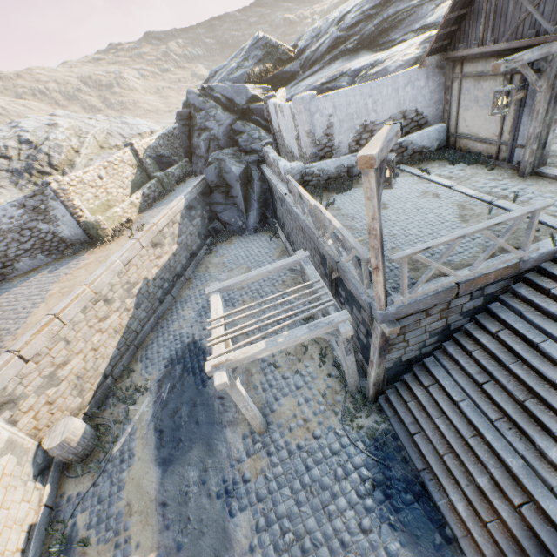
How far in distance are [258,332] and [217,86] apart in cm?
1660

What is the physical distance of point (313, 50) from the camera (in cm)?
2102

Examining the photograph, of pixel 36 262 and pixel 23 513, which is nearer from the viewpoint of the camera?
pixel 23 513

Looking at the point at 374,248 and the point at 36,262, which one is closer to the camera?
the point at 374,248

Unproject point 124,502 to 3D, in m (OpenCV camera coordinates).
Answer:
(-3.98, 5.78, 7.18)

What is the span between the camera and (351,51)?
19.4 meters

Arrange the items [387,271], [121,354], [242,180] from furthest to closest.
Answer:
[242,180]
[121,354]
[387,271]

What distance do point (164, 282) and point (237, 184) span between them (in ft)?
23.9

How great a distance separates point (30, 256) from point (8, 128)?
50.2 ft

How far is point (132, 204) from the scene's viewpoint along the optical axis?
50.6 feet

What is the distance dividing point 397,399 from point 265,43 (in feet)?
85.8

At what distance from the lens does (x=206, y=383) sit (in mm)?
9398

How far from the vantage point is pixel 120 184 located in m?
15.8

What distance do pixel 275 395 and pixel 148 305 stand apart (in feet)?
24.8

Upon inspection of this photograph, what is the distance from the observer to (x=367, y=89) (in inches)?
380

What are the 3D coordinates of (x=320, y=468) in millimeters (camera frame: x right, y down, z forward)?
(993, 4473, 6551)

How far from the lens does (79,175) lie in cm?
1359

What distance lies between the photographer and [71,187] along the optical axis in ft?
43.2

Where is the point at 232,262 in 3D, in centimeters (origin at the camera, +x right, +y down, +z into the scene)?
(-251, -88, 1527)

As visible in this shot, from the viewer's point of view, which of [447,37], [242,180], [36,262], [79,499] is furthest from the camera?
[242,180]

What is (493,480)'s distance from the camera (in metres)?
5.02

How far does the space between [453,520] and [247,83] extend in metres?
25.5

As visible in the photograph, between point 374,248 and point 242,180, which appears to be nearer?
point 374,248
